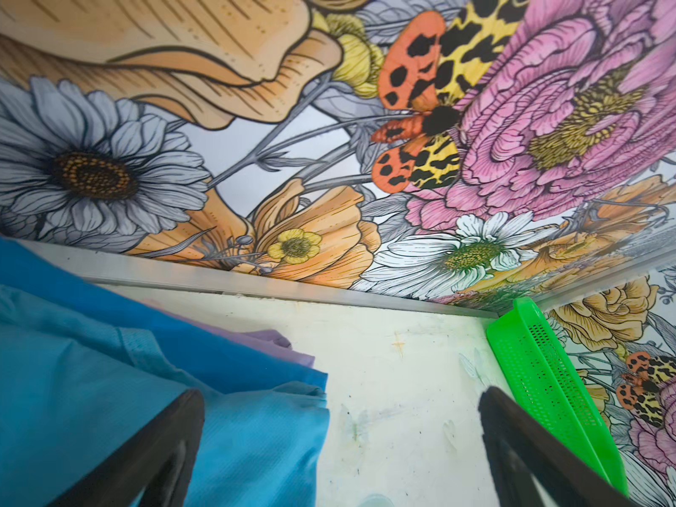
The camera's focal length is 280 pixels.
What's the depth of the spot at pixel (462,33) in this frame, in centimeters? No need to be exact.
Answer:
16cm.
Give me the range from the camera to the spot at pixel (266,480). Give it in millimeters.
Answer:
154mm.
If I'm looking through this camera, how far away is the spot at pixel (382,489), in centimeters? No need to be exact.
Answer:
29cm.
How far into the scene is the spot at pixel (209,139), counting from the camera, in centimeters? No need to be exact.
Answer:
18cm.
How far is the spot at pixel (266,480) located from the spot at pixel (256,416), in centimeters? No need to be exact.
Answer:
3cm.
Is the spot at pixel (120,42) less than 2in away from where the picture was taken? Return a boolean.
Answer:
False
